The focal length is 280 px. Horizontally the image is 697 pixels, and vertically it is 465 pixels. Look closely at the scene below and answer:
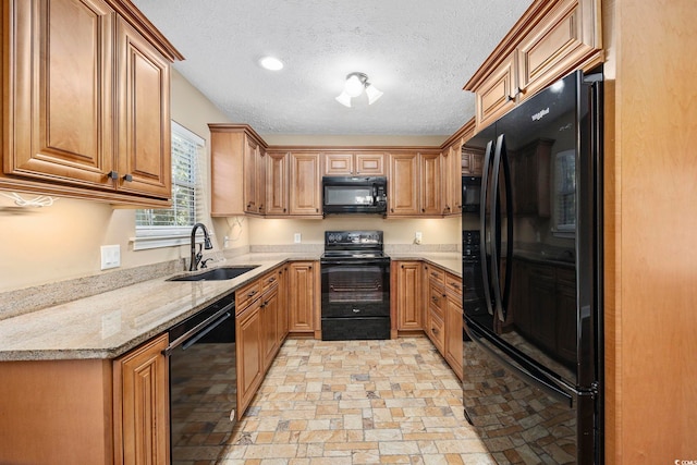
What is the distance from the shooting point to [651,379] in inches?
38.1

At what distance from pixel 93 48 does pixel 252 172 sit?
6.35 ft

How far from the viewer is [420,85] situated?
2.52m

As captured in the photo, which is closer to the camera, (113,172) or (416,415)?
(113,172)

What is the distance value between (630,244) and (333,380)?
2144 mm

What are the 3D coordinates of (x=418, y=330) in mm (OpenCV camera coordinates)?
(811, 1131, 3287)

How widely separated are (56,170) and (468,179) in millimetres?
1841

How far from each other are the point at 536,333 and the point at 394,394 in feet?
4.50

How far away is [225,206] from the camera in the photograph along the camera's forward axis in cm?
281

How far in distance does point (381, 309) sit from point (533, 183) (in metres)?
2.37

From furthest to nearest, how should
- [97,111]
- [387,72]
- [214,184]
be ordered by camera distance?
[214,184], [387,72], [97,111]

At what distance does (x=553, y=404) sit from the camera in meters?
1.08

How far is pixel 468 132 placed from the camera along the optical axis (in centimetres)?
278

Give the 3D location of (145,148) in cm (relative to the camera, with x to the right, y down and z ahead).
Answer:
(-97, -40, 136)

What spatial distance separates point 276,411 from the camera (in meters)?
1.99

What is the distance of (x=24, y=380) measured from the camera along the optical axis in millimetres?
825

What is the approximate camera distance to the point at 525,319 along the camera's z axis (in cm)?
121

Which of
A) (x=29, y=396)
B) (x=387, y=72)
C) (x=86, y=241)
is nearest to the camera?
(x=29, y=396)

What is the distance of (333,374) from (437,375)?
895mm

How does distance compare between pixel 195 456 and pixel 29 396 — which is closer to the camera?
pixel 29 396

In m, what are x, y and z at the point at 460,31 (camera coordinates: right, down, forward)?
(0.71, -1.29, 1.82)

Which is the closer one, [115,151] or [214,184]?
[115,151]

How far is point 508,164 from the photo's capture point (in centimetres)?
130
